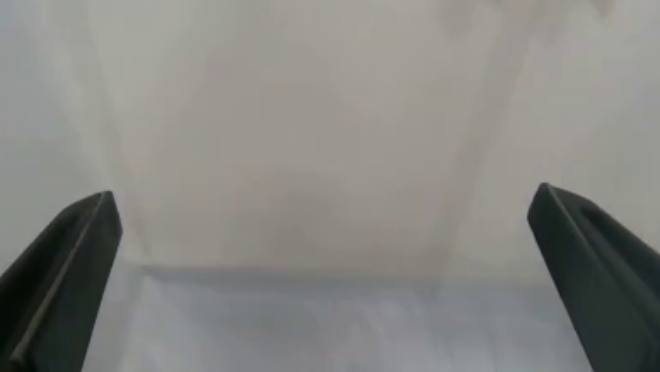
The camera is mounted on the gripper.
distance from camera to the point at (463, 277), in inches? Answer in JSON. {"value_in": 28.6}
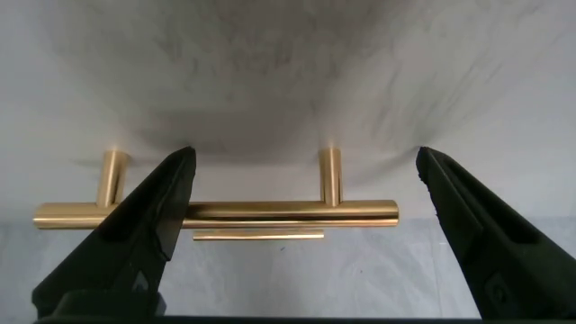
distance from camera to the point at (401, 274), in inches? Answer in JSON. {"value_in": 18.1}
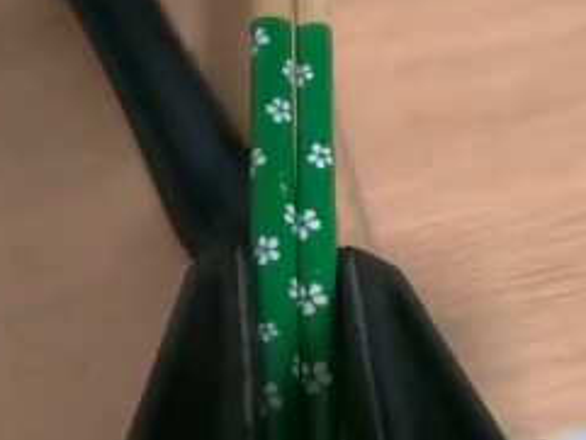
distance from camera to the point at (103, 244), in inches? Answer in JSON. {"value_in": 6.6}
